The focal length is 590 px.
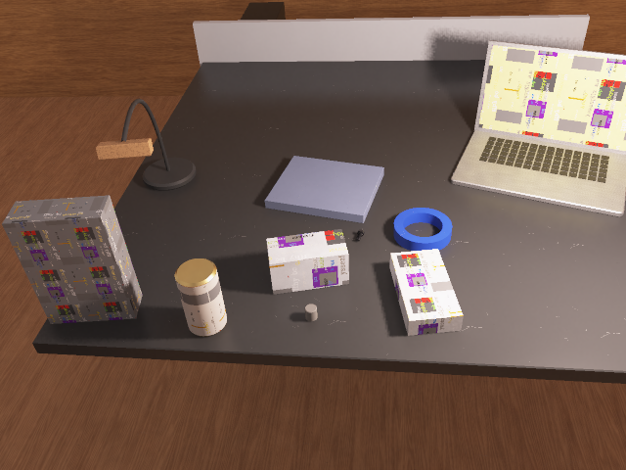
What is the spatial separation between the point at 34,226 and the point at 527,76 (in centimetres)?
106.4

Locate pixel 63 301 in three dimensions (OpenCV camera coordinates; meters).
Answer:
(-0.420, 0.111, 0.998)

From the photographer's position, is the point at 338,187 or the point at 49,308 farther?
the point at 338,187

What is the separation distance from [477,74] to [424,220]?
719 mm

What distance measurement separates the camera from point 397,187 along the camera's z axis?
1295 mm

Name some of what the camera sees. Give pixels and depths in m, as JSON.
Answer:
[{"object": "box", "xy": [74, 258], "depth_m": 0.941}]

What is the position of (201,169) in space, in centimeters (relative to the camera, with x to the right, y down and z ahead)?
(-26.3, -15.3, 139.4)

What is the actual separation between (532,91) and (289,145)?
1.895 feet

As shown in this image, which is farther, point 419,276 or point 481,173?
point 481,173

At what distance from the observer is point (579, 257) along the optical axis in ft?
3.583

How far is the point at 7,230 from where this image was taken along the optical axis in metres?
0.901

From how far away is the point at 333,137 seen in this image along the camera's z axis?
4.847 ft

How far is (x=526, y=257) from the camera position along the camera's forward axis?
3.609ft

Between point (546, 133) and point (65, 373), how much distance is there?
1652 mm

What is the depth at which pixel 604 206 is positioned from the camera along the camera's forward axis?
118.6 centimetres

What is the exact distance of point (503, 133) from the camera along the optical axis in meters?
1.419

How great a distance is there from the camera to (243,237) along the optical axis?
119.0cm

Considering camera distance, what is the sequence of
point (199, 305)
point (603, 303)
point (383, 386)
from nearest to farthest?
point (199, 305) < point (603, 303) < point (383, 386)
